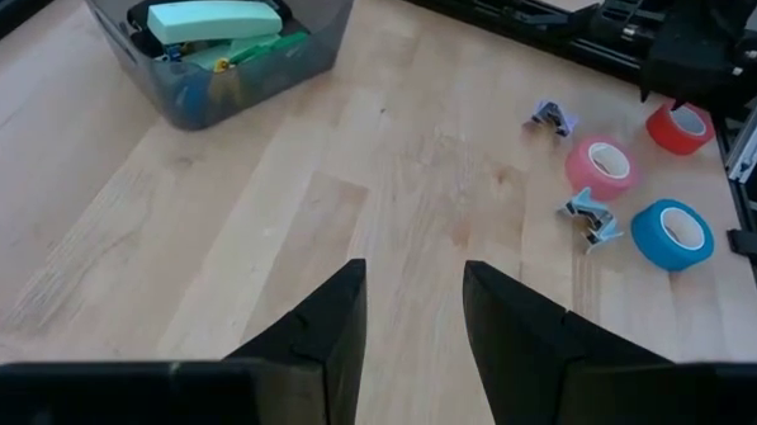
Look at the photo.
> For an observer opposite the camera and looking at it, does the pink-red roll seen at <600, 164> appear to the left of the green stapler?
Yes.
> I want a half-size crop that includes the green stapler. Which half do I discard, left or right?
Right.
